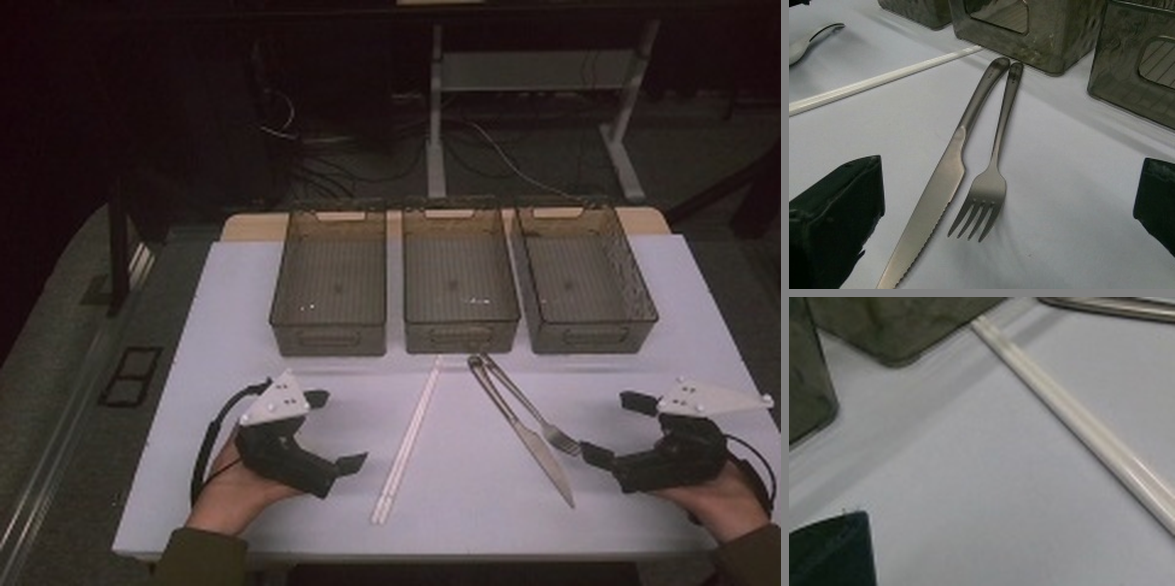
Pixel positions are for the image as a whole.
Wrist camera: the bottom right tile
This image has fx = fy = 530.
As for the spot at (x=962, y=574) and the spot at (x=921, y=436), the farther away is the spot at (x=921, y=436).
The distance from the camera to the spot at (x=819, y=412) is 21.9cm.
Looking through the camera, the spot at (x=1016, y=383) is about 24.0cm away.
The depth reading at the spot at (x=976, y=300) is 26.5cm.
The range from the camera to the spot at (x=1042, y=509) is 18.8cm.
